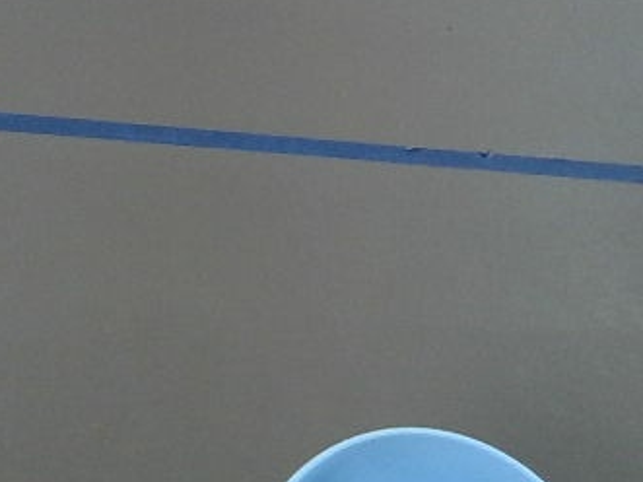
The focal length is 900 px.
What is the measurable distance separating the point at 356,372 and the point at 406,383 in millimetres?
18

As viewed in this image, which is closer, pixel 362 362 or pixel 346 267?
pixel 362 362

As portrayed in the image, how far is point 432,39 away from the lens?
1.365 feet

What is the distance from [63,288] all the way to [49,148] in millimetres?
66

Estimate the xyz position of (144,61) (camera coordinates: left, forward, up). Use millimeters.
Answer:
(76, 386, 78)

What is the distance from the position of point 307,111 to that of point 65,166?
10.2 cm

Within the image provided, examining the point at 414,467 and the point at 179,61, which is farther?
the point at 179,61

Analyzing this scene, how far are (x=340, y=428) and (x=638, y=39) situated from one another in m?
0.254

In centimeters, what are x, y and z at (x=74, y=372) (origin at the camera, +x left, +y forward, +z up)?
(8.1, 29.7, -4.3)

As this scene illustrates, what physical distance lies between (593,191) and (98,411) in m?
0.214

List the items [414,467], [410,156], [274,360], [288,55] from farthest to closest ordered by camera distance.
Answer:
[288,55] > [410,156] > [274,360] > [414,467]

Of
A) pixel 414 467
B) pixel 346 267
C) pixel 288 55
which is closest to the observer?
pixel 414 467

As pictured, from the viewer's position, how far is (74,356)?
0.301 m

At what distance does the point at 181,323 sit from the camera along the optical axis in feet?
1.027

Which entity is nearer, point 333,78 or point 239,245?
point 239,245

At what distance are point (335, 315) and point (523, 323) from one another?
0.069m

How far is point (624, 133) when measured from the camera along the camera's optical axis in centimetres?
39.6

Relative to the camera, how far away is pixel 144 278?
322mm

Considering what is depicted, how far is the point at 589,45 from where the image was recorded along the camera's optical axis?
16.84 inches

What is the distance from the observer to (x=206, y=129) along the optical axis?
0.367 m

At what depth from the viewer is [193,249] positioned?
331 mm

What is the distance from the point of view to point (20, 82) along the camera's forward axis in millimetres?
370

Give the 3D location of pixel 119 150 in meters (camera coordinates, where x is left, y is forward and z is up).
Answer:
(0.080, 0.355, 0.036)
